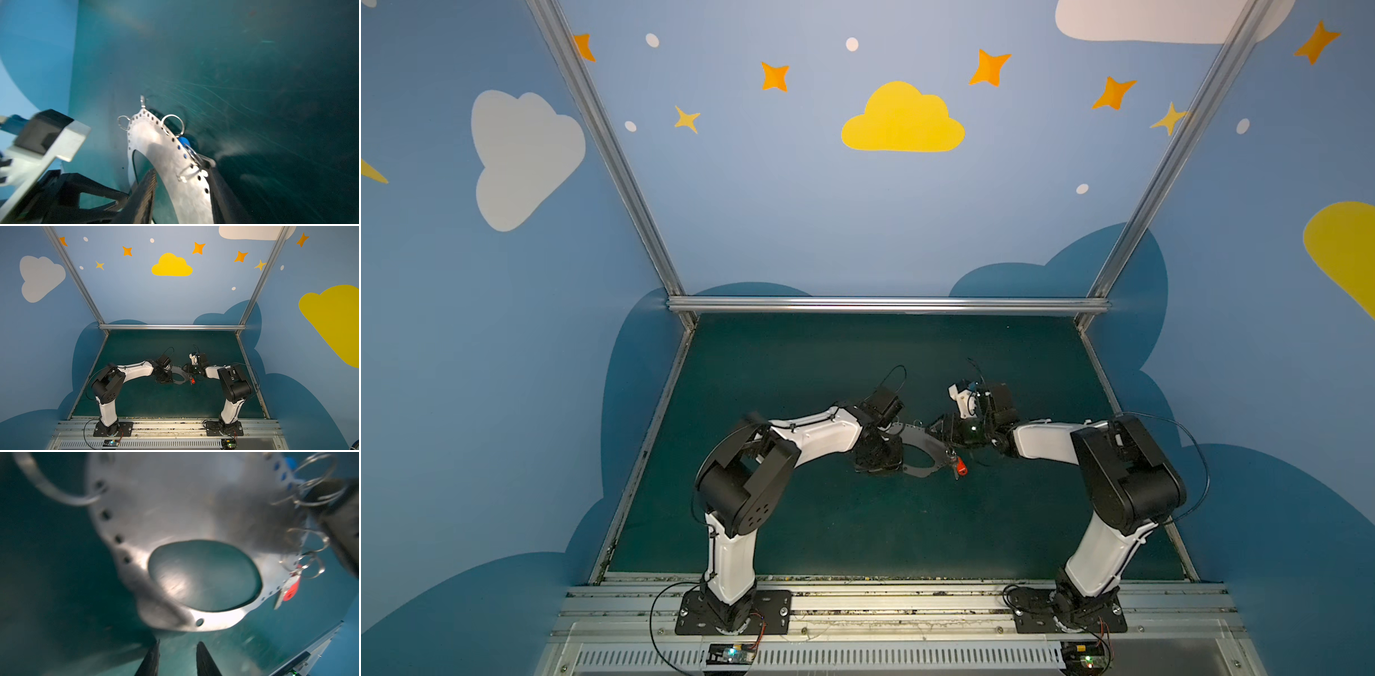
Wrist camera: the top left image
| end effector centering move for the blue tag at column 183, row 140 | right 0.4 centimetres; up 0.4 centimetres |
| the blue tag at column 183, row 140 forward separation from fingertips along the approach axis | 3.0 centimetres |
